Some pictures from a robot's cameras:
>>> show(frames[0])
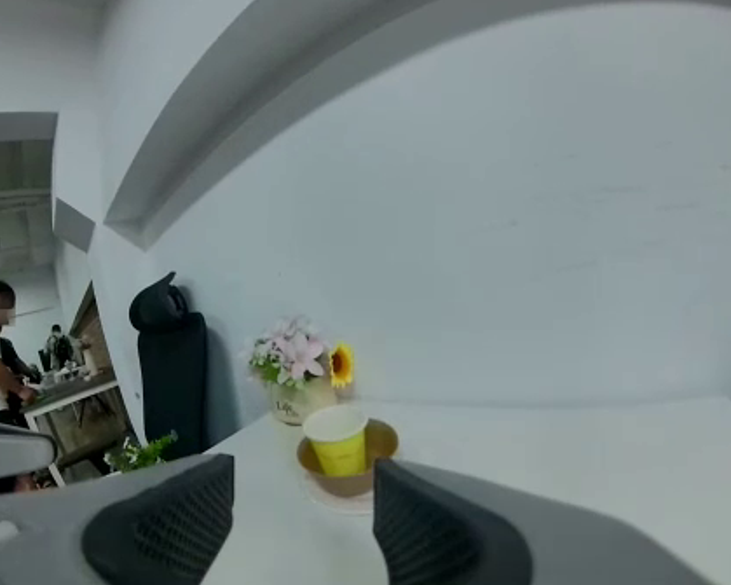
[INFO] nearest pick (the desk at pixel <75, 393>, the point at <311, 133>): point at <311, 133>
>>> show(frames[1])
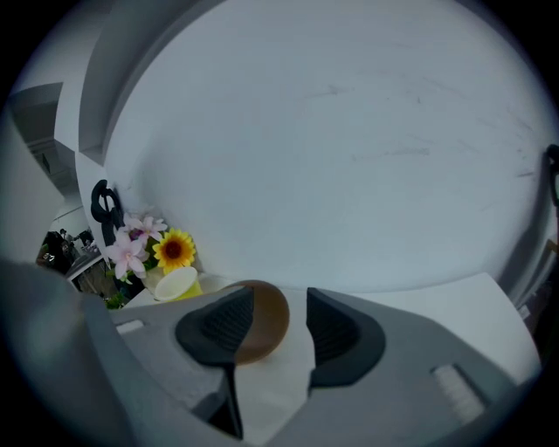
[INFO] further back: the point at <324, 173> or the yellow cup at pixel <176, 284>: yellow cup at pixel <176, 284>
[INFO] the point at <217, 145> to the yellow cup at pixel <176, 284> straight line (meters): 0.227
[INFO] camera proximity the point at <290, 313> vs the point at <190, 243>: point at <290, 313>
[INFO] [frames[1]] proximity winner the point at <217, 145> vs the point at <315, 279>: point at <217, 145>
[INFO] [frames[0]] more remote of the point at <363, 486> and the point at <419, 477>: point at <363, 486>
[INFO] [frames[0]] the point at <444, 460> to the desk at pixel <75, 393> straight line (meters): 2.068
